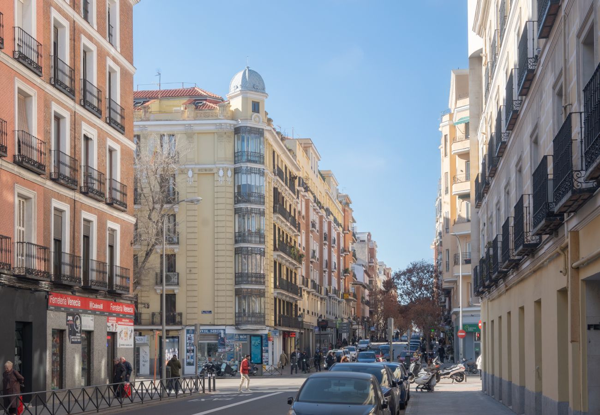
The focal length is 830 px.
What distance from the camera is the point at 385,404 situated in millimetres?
15773

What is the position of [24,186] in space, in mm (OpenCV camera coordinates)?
(-8626, -657, 25984)

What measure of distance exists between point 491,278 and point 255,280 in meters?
36.3

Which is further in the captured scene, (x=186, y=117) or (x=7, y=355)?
(x=186, y=117)

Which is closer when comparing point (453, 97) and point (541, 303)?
point (541, 303)

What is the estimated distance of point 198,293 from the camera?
59.9 m

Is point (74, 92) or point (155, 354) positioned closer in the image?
point (74, 92)

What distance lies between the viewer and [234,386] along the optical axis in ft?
136

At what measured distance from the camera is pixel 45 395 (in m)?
20.8

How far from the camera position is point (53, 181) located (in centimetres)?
2808

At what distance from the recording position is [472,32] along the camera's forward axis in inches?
1480

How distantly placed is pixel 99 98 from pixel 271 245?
33.6 meters

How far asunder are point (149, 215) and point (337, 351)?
18245 mm

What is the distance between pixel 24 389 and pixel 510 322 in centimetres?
1507

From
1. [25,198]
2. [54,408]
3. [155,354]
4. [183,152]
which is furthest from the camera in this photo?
[183,152]

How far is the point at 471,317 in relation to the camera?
6525 centimetres

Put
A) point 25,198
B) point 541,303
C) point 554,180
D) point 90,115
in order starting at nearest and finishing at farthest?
point 554,180 → point 541,303 → point 25,198 → point 90,115

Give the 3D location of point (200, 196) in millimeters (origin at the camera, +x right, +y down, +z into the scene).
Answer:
(-7263, -792, 60656)

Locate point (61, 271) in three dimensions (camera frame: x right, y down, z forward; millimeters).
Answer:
(-8154, 2198, 28359)

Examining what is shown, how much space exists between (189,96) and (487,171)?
4104 cm

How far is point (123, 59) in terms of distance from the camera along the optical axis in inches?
1395

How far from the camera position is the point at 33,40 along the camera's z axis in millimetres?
26875

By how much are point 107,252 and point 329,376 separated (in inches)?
763
